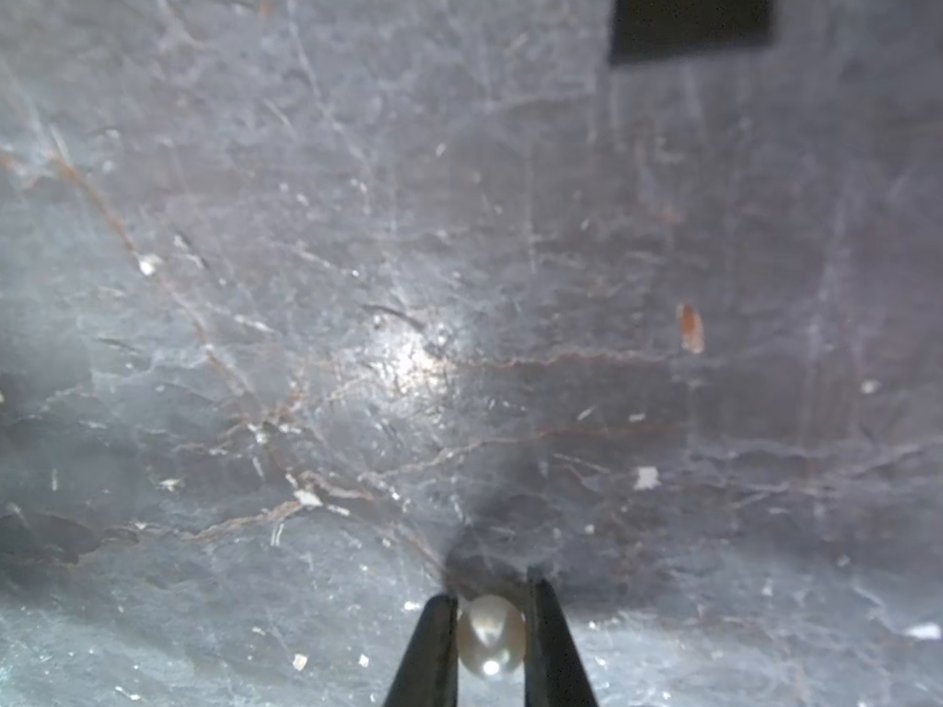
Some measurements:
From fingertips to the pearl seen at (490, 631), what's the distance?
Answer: approx. 3mm
